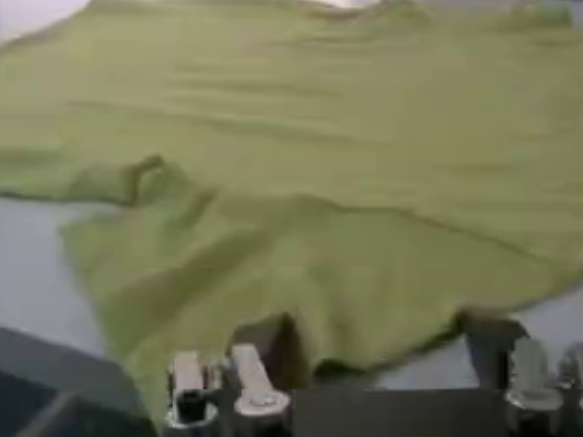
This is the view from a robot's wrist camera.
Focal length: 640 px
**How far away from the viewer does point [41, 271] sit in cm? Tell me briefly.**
Along the camera's viewing axis, point [41, 271] is 28.2 centimeters out.

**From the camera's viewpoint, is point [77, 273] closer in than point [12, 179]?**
yes

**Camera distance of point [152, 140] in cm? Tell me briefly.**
In camera coordinates, point [152, 140] has a depth of 38.4 centimeters.

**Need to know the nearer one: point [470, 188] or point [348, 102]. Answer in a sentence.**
In this photo, of point [470, 188] and point [348, 102], the one closer to the camera is point [470, 188].

